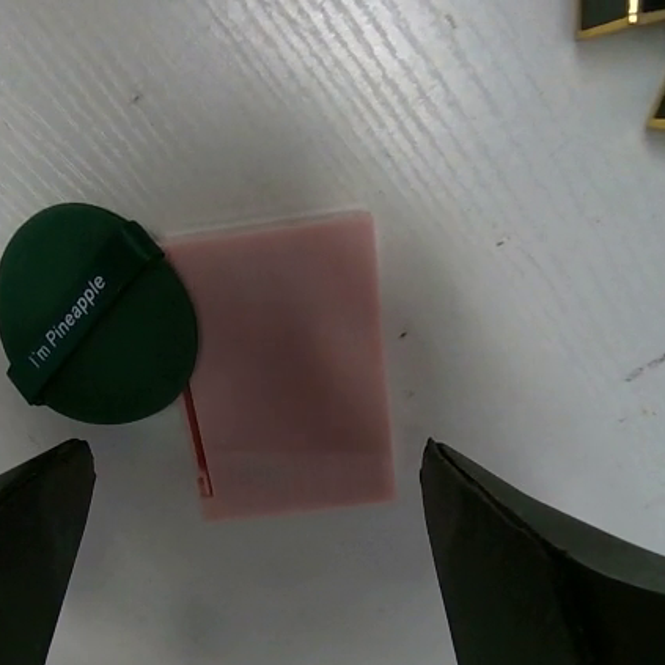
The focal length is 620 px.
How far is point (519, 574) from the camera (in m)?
0.090
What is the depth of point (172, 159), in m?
0.138
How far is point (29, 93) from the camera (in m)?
0.132
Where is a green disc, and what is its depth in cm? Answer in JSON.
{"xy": [95, 310], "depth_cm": 13.4}
